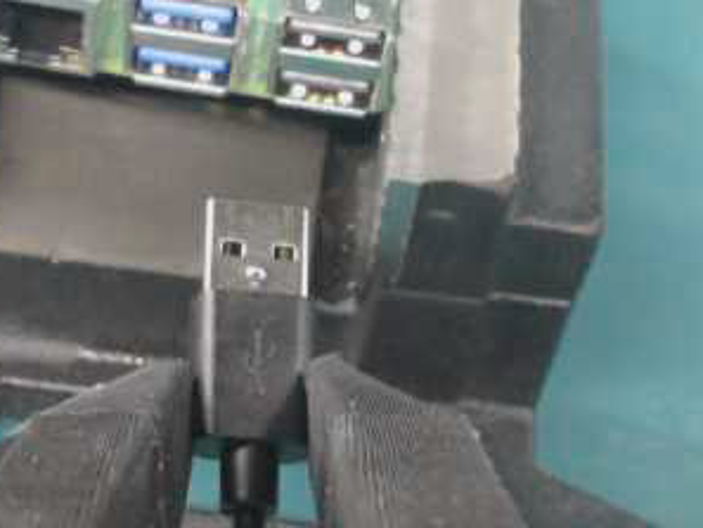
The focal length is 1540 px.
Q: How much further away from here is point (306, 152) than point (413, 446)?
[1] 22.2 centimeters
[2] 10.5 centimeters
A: 2
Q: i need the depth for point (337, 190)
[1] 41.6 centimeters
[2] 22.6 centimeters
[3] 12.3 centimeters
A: 2
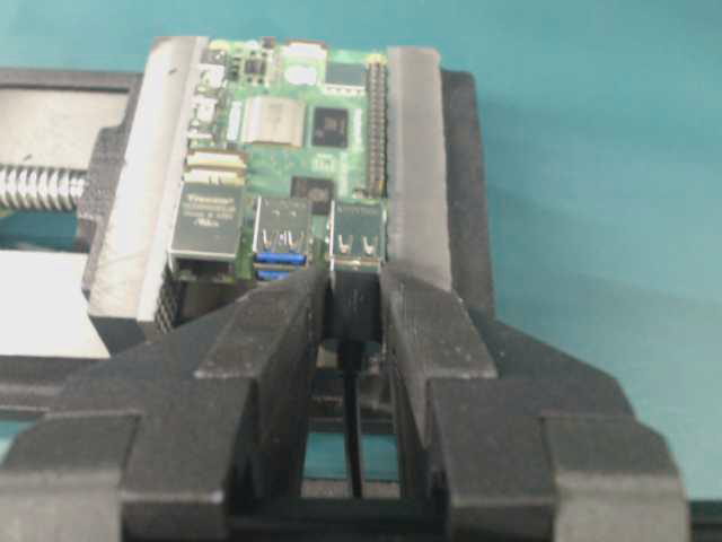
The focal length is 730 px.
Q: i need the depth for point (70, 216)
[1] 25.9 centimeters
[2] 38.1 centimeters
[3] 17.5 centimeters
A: 1
